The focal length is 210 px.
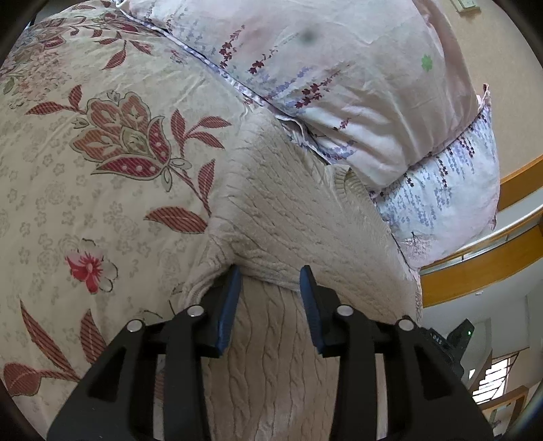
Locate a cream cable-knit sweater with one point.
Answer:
(299, 210)

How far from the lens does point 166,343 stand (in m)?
0.062

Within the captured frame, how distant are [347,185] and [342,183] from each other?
0.016 metres

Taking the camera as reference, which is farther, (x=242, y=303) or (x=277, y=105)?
(x=277, y=105)

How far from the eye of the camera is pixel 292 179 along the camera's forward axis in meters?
0.196

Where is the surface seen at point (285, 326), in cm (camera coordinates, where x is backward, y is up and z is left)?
(-13.5, -7.5, -1.1)

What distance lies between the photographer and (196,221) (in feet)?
0.393

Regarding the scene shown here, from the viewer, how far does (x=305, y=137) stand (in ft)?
0.839

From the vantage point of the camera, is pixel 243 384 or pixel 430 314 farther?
pixel 430 314

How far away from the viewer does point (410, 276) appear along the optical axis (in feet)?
1.697

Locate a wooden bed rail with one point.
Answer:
(482, 271)

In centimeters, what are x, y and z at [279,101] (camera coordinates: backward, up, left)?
(-20.9, 13.5, -1.0)

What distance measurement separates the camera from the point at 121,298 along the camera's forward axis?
0.243ft

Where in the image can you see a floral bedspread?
(85, 176)

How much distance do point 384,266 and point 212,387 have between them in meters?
0.332

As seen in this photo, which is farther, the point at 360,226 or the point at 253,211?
the point at 360,226

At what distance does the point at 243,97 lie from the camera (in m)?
0.206

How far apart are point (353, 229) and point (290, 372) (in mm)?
205

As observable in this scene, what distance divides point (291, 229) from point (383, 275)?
233 millimetres

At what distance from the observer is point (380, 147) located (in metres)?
0.243
